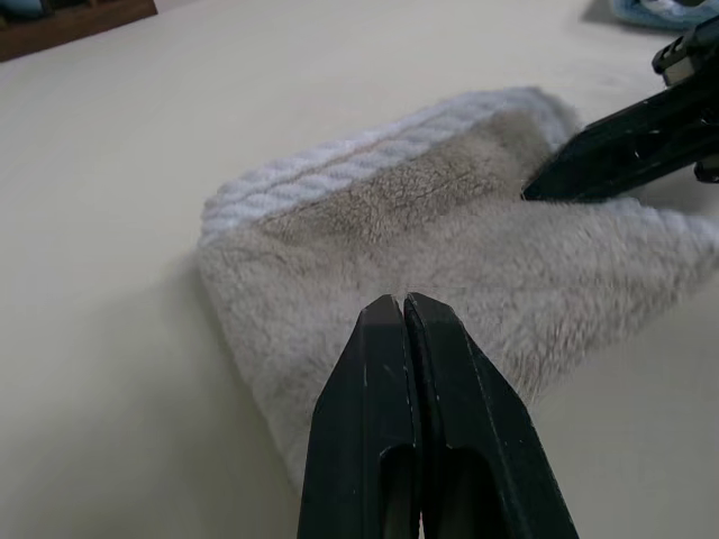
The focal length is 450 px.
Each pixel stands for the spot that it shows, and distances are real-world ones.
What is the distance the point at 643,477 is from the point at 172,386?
14.0cm

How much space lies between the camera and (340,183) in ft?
0.51

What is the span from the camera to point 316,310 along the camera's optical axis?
0.445 feet

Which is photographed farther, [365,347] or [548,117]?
[548,117]

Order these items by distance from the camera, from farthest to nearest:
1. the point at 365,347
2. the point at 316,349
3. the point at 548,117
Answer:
the point at 548,117, the point at 316,349, the point at 365,347

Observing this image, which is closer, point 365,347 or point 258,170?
point 365,347

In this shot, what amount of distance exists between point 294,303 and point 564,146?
11.1 centimetres

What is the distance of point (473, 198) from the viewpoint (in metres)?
0.16

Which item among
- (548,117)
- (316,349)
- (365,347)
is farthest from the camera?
(548,117)

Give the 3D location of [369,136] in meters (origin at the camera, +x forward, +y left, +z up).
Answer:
(0.169, -0.004, 0.052)

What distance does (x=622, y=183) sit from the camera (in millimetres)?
150

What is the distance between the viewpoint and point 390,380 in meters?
0.07

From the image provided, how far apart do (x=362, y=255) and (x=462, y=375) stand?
8.9cm

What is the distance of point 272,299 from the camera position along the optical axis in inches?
5.36

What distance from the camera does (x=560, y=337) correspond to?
11.3cm

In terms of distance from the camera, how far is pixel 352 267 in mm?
149

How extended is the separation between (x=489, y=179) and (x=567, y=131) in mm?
36

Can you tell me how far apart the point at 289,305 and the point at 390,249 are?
1.60 inches

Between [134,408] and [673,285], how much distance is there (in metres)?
0.16

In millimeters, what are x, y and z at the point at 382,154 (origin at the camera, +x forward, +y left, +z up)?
(162, -8, 43)

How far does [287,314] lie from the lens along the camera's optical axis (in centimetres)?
13.3

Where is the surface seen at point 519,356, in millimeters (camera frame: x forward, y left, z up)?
(111, -40, -21)

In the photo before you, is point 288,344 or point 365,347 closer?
point 365,347
